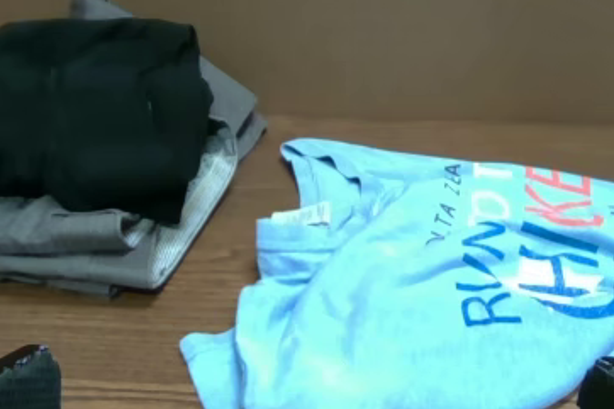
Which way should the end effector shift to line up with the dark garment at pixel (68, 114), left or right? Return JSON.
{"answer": "left"}
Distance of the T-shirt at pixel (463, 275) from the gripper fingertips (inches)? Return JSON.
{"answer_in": 10.9}
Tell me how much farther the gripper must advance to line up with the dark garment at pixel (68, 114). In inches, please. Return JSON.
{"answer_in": 11.3}
